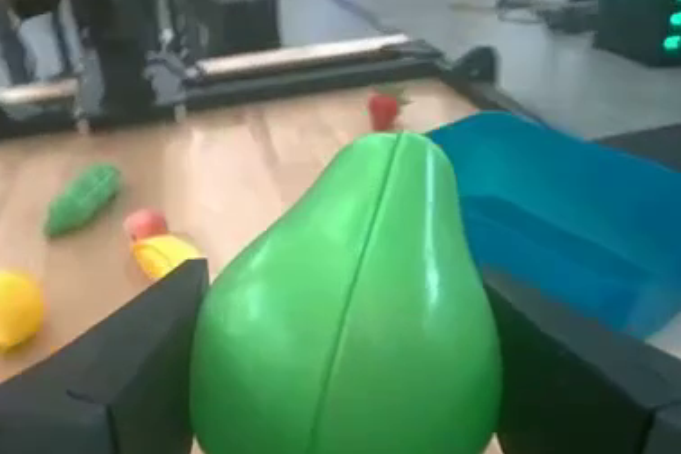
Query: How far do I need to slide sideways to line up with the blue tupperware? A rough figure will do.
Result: 214mm to the right
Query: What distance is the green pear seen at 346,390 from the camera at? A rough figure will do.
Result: 76mm
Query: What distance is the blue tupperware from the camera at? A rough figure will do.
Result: 399mm
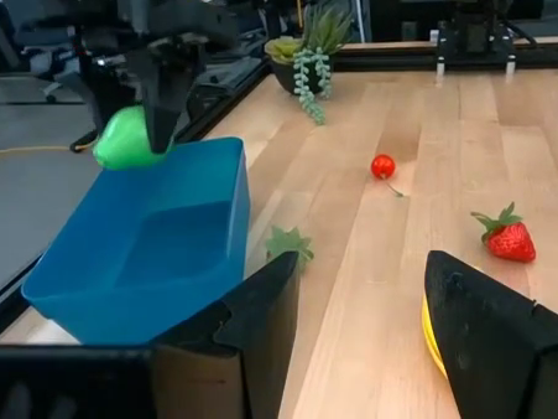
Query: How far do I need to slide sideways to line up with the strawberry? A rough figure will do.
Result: 121mm to the right
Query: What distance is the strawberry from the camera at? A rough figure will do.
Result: 298mm
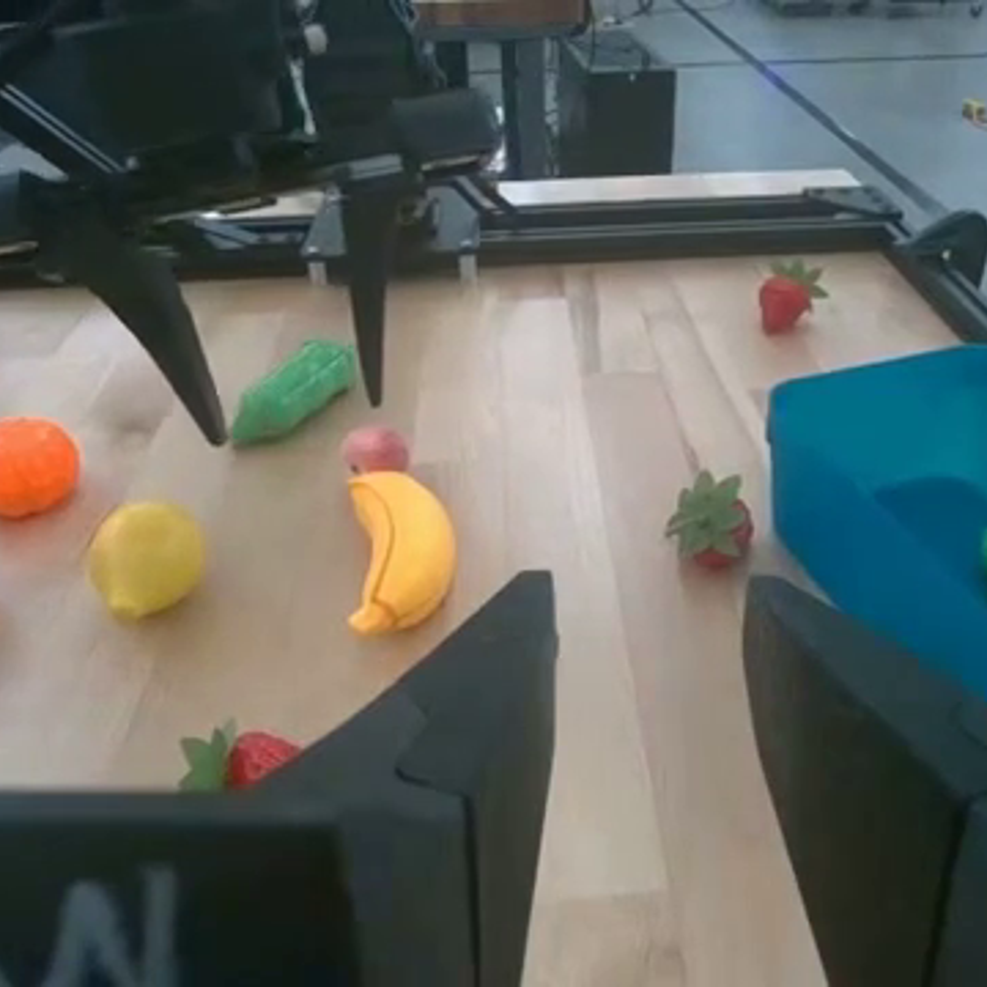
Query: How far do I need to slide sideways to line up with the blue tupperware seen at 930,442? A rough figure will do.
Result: 165mm to the right
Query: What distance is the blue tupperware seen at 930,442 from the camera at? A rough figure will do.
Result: 430mm
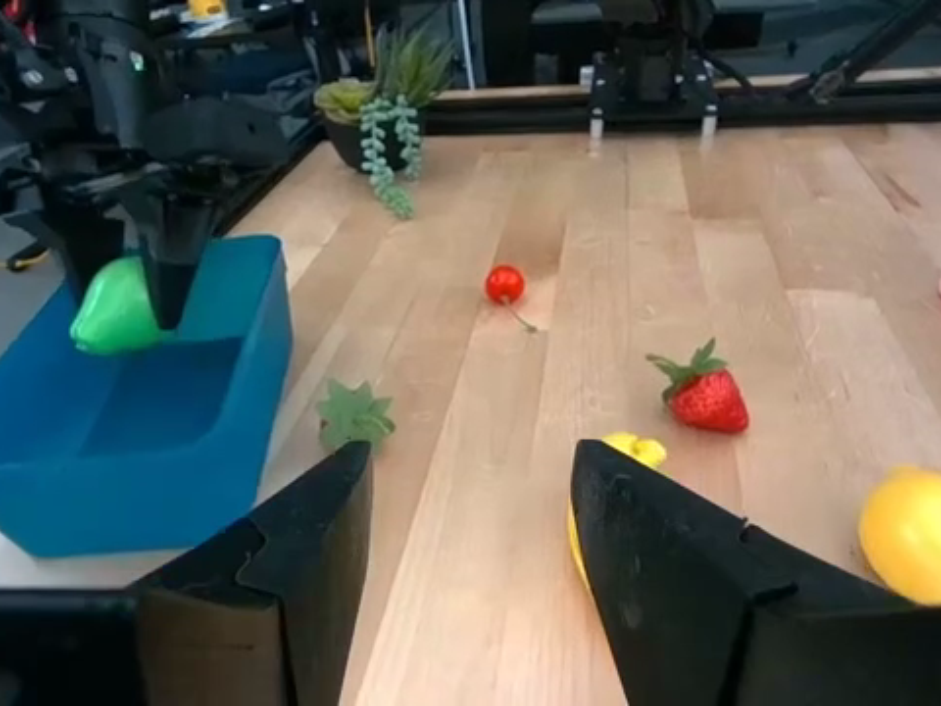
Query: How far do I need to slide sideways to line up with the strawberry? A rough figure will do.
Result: 122mm to the right
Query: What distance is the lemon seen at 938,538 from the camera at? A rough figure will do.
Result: 208mm
